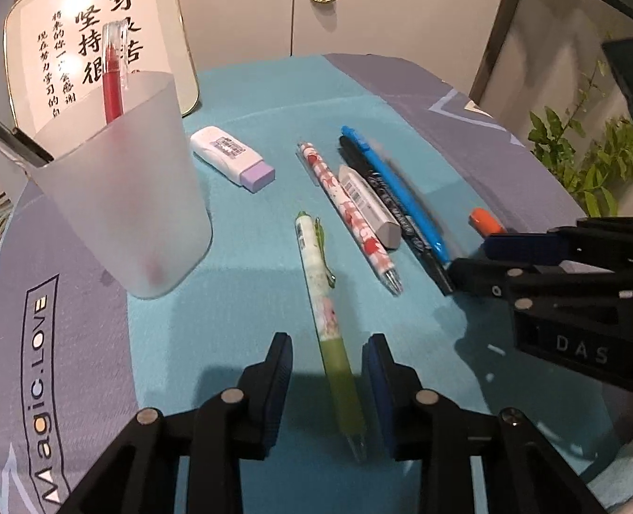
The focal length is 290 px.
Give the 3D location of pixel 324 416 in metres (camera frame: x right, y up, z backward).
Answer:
(0.003, -0.068, -0.109)

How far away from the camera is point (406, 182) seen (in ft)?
0.646

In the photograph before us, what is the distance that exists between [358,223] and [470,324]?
0.084 m

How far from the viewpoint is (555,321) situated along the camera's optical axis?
0.062 meters

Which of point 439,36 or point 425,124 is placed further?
point 439,36

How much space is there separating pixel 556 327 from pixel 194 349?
14.5 centimetres

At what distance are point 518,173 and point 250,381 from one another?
28.7cm

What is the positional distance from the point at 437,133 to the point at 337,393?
0.246 meters

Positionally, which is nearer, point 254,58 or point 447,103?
point 447,103

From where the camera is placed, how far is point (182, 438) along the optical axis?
62 millimetres

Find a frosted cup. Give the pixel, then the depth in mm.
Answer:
(130, 183), 89 mm

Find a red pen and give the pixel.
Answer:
(113, 75)

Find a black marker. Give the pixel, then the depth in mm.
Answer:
(398, 216), 166 mm

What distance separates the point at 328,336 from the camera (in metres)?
0.123

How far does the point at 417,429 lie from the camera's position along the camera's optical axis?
0.204 ft

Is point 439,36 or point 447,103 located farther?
point 439,36

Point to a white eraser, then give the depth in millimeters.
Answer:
[370,207], 159 millimeters

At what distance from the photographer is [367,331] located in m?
0.133

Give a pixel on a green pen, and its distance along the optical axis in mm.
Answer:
[325,301], 133 mm

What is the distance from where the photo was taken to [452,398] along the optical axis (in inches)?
4.44

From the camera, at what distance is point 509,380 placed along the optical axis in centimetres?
11.6

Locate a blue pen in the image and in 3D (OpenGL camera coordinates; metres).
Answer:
(398,188), at (0.052, 0.044, -0.176)

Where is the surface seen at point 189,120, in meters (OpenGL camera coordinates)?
(-0.125, 0.133, -0.239)
